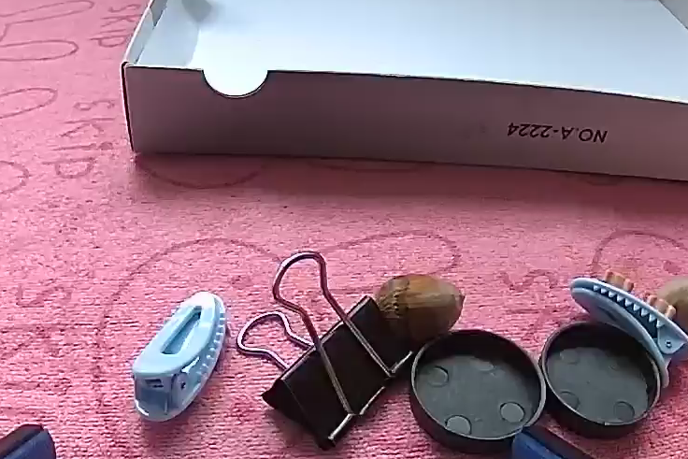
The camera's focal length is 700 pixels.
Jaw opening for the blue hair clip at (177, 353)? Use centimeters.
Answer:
Roughly 1.7cm
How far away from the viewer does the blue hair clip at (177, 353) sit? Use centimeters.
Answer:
Roughly 16.6cm
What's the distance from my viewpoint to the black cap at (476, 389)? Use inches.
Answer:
Roughly 6.6in
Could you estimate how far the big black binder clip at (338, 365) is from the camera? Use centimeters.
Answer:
Roughly 16.2cm
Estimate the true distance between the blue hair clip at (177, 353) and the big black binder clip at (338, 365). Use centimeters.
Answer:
Roughly 3.9cm
